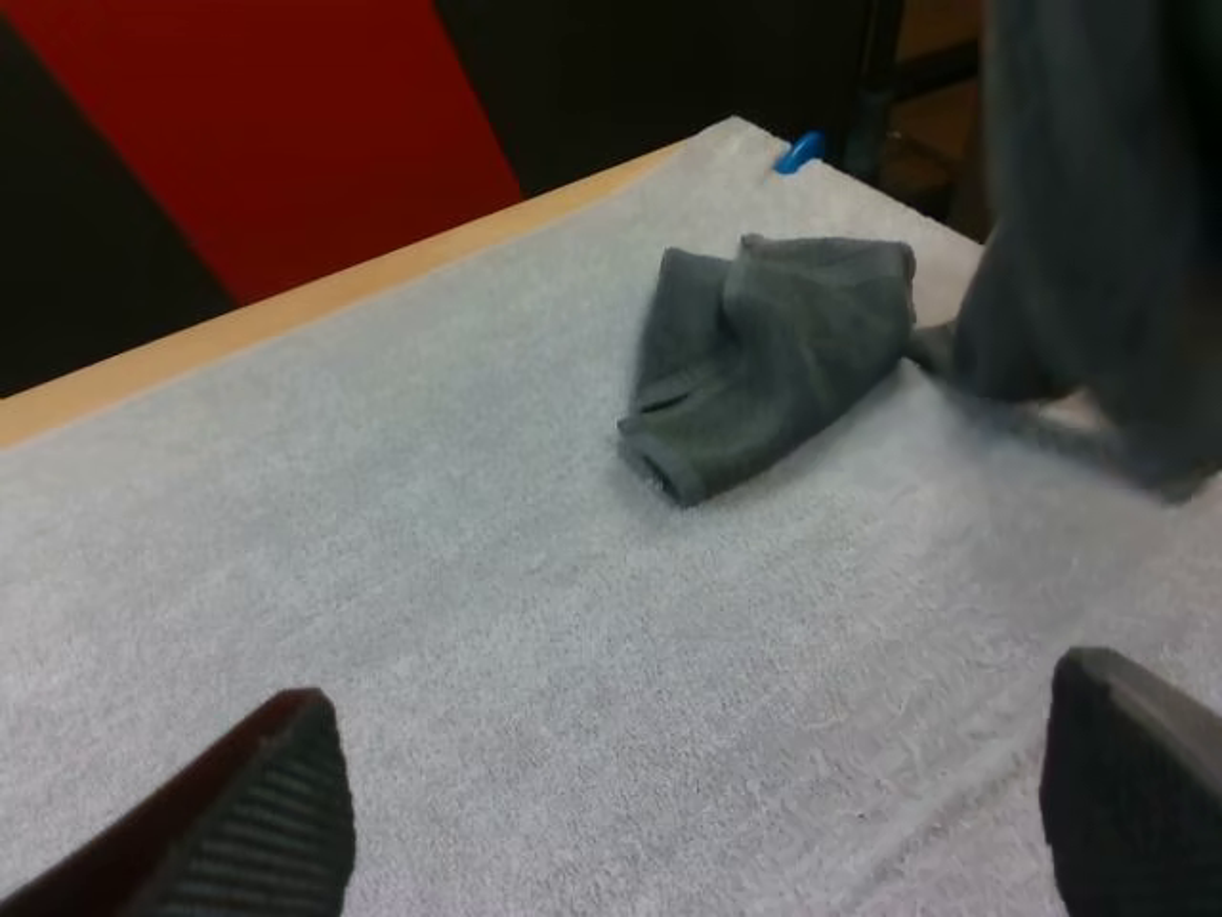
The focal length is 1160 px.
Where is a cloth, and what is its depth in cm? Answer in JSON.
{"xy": [766, 342], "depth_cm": 57.6}
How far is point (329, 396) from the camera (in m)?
0.588
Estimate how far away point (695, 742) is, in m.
0.452
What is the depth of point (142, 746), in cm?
44.4
